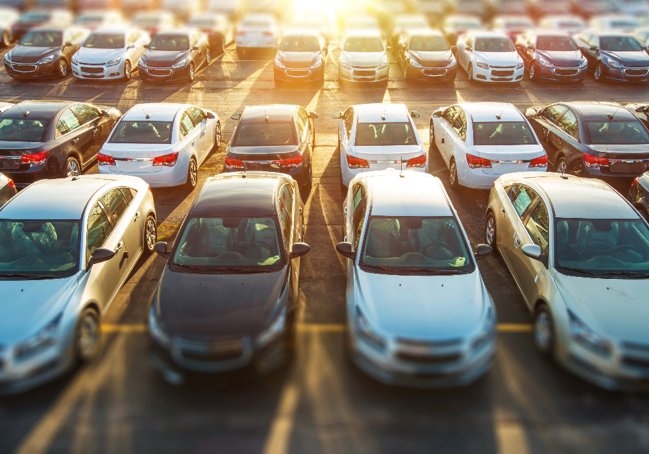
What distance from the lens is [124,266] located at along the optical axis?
700 centimetres

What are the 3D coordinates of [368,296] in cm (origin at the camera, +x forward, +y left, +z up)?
(556, -49, -78)

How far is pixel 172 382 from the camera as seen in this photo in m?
4.97

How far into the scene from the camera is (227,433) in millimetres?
4676

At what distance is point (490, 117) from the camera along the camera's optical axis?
34.3 feet

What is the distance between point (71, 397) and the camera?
5.09 metres

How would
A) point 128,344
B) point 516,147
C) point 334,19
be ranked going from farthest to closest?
point 334,19
point 516,147
point 128,344

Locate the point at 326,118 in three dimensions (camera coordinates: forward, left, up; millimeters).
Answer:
(15242, -70, 3361)

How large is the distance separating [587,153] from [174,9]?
29.1 m

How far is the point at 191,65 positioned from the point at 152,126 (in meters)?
9.38

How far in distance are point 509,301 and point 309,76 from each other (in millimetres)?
13107

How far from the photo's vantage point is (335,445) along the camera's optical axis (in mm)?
4574

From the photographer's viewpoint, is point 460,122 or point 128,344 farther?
point 460,122

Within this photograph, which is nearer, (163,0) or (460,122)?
(460,122)

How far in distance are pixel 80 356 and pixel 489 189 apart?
25.8 ft

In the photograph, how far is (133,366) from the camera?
5.56 meters

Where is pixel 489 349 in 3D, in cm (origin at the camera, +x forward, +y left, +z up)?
(505, -169, -126)

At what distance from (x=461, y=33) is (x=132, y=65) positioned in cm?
1502

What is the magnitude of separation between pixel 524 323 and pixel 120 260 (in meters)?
5.50

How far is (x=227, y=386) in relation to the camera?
16.8 ft

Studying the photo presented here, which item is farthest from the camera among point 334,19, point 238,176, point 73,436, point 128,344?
point 334,19

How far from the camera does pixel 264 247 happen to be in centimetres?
625

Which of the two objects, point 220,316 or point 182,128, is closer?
point 220,316
